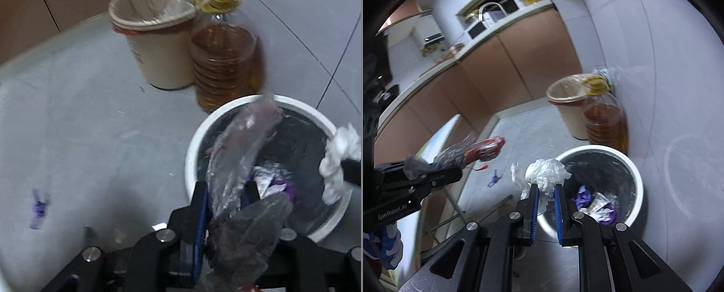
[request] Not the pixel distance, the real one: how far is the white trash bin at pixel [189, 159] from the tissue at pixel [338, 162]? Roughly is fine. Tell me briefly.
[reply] 22 cm or so.
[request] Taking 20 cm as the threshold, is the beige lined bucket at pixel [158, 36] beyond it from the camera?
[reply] Yes.
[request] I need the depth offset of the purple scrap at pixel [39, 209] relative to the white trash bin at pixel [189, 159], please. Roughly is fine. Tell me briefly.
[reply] By about 29 cm.
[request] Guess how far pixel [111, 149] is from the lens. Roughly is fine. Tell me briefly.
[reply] Maybe 68 cm.
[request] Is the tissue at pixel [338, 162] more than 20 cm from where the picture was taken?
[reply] No.
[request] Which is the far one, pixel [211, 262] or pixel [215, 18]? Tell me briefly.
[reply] pixel [215, 18]
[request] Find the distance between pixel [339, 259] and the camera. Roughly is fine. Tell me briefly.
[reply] Close to 6 cm.
